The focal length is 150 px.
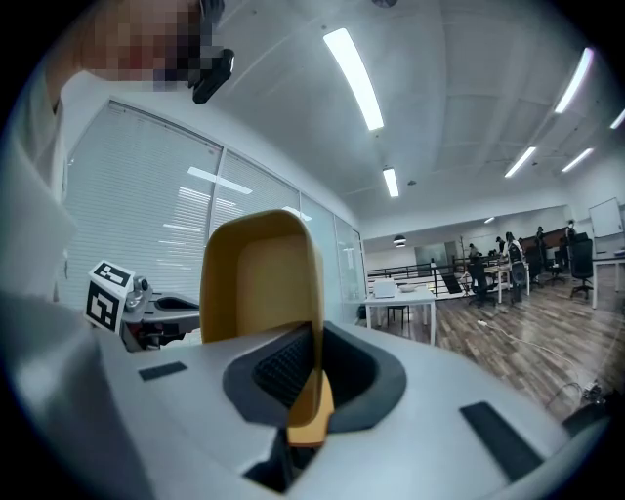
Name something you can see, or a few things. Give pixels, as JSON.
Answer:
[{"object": "container", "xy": [259, 278]}]

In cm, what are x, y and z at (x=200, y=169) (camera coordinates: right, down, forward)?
(-91.2, -61.5, 90.2)

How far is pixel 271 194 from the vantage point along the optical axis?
1.54 metres

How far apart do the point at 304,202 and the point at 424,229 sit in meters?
3.86

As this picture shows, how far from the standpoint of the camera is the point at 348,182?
3.93 m

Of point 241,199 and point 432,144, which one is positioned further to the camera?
point 432,144

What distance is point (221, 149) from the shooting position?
1048 mm

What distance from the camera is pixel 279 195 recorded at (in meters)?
1.65

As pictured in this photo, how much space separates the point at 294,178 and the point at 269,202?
2.275 ft

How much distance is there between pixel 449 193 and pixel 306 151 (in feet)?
13.99

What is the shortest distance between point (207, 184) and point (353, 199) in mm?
4203

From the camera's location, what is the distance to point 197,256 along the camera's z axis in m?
0.85

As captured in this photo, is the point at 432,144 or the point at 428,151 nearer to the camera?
the point at 432,144

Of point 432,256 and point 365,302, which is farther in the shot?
point 432,256

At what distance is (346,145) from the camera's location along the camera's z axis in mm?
2640

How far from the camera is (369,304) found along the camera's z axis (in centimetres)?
202.3

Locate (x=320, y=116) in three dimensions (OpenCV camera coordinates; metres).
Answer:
(0.074, -2.184, 1.978)

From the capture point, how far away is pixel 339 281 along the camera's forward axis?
2684 mm
